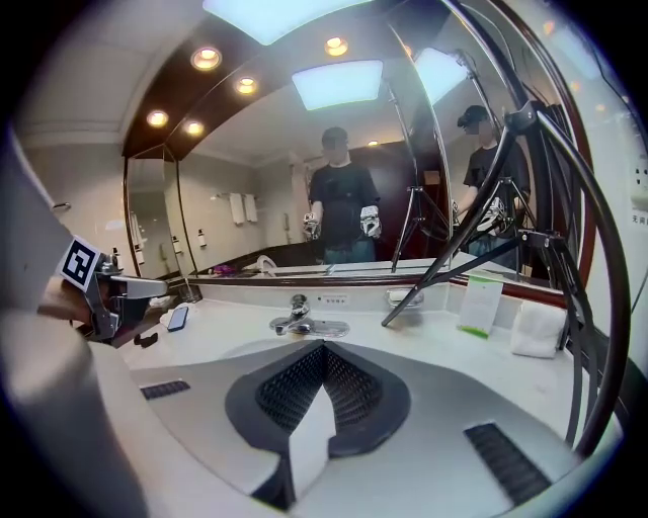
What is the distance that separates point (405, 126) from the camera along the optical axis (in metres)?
0.515

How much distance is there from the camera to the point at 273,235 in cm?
209.0

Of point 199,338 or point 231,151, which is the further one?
point 231,151

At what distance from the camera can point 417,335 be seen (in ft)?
1.094

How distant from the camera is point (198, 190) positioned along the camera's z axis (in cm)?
117.7

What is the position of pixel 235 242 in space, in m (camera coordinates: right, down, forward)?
(-1.044, -0.207, 1.612)

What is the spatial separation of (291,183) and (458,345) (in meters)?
2.172

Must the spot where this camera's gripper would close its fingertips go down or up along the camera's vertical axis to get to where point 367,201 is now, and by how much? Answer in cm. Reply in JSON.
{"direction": "up", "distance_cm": 46.0}

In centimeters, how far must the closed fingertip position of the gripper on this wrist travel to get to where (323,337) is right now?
33.7

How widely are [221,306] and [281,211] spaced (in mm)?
1595

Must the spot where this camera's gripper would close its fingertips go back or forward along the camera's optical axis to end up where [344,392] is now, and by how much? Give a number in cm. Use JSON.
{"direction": "back", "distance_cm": 2.8}

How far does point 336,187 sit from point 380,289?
0.847m

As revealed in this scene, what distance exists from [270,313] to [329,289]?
0.264 metres

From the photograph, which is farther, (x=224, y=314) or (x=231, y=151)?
(x=231, y=151)

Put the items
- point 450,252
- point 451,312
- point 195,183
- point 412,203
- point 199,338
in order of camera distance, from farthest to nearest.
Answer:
point 195,183 → point 412,203 → point 199,338 → point 451,312 → point 450,252

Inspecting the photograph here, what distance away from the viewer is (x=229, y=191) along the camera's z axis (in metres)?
1.514

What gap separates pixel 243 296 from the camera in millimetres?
638

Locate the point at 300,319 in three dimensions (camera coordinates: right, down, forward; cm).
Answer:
(-7.0, 16.2, 40.1)

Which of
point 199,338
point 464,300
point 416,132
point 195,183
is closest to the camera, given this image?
point 464,300

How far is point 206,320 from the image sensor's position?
54.1 cm

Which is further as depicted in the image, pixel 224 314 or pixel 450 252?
pixel 224 314

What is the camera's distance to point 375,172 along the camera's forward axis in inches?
60.79

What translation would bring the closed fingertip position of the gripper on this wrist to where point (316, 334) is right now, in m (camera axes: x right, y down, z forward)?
(-0.020, 0.162, 0.309)

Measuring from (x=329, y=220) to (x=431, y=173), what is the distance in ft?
4.733

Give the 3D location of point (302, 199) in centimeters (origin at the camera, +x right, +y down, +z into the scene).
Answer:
(-33.8, -86.9, 209.9)

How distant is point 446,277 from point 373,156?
177.0 centimetres

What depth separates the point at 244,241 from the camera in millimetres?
1742
